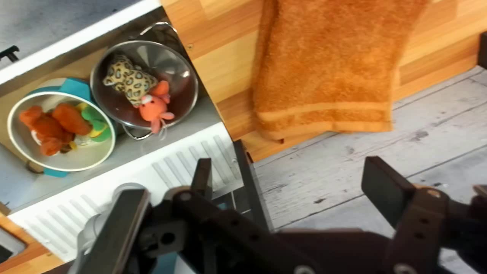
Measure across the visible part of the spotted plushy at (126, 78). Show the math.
Physical size ≈ 6.0 cm
Edge pixels: (109, 65), (147, 94)
Size in the image = sqrt((147 - 109)^2 + (94 - 65)^2) = 48 px
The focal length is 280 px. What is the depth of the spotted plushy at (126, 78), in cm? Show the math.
Depth = focal length * physical size / size in the image = 280 * 6.0 / 48 = 35.0 cm
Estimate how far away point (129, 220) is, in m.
0.096
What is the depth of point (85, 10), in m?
0.764
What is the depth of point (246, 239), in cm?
8.2
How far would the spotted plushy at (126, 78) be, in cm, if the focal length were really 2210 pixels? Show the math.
Depth = focal length * physical size / size in the image = 2210 * 6.0 / 48 = 276.2 cm
